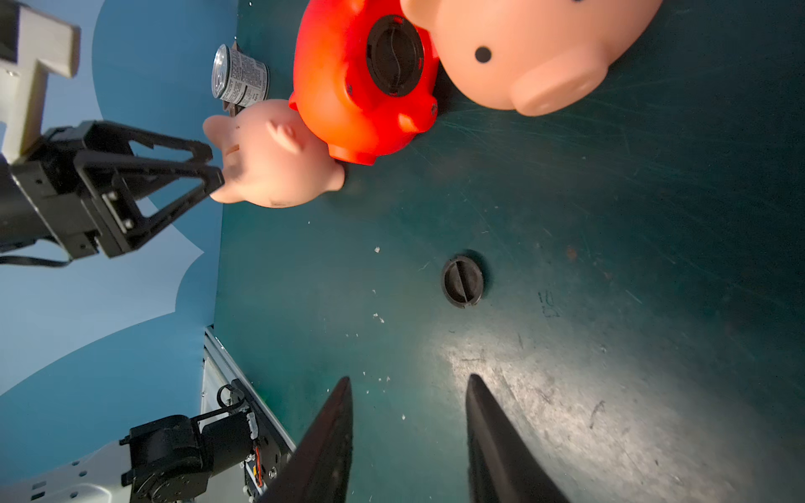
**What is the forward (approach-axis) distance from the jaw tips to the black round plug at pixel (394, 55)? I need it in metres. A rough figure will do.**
0.16 m

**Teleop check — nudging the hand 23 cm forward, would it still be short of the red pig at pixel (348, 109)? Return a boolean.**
False

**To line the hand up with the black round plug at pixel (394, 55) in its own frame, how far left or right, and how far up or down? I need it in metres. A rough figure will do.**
0.01 m left, 0.11 m up

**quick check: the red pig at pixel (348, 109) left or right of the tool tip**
Left

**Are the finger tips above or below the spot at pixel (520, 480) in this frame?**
Above

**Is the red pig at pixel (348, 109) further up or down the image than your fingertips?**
Up

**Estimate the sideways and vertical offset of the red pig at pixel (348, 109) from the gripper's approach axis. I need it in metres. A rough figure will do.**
0.04 m left, 0.08 m up

